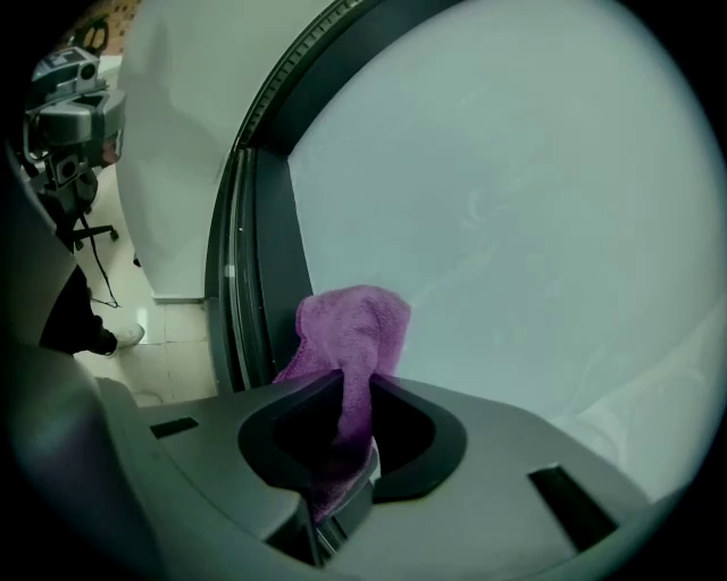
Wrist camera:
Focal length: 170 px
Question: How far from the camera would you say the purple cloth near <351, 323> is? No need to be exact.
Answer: around 118 mm

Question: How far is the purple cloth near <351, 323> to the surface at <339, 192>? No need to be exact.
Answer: around 129 mm

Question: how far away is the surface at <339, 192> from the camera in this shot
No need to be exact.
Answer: around 158 mm

